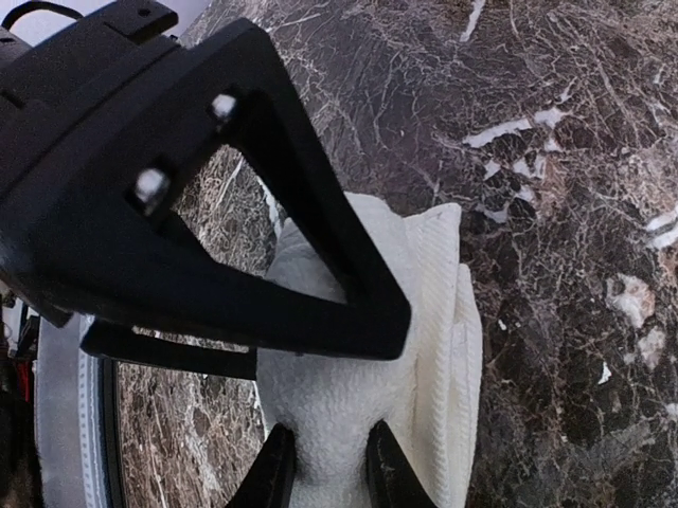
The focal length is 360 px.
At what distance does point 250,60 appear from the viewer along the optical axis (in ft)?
0.21

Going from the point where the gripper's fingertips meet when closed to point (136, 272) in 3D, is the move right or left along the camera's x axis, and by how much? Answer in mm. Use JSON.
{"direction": "left", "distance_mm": 28}

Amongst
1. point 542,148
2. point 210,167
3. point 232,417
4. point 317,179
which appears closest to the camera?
point 317,179

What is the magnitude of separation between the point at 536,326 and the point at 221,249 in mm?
163

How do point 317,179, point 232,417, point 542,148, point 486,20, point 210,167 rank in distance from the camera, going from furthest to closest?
1. point 210,167
2. point 232,417
3. point 486,20
4. point 542,148
5. point 317,179

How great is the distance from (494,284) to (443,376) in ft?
0.12

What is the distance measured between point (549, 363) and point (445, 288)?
0.04m

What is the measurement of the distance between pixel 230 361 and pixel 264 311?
0.07 meters

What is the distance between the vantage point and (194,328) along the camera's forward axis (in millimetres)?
56

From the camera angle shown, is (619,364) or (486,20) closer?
(619,364)

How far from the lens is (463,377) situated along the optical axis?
3.63 inches

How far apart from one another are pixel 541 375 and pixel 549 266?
0.03m

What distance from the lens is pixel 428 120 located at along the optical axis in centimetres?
13.5

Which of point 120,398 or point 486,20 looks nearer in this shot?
point 486,20

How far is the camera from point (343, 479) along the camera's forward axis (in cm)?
8.2

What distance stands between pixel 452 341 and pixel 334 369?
34 mm

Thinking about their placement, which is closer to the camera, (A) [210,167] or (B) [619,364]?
(B) [619,364]

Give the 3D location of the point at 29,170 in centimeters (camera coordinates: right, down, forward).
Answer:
(-4.1, -1.2, 3.7)

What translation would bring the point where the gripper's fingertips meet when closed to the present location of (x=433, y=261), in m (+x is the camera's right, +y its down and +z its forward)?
(0.029, -0.050, 0.007)

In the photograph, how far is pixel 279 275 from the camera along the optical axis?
0.10 meters

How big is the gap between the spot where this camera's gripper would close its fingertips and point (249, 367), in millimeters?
48

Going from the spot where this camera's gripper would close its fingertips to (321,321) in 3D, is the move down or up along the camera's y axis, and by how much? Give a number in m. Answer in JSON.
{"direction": "up", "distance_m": 0.039}

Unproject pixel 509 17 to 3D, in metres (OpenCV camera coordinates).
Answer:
(0.078, -0.103, 0.121)

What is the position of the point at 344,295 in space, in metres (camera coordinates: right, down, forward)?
(0.004, 0.010, 0.086)

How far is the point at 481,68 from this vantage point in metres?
0.12

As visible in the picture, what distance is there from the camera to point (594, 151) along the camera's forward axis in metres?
0.09

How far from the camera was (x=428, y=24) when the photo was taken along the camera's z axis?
0.15 meters
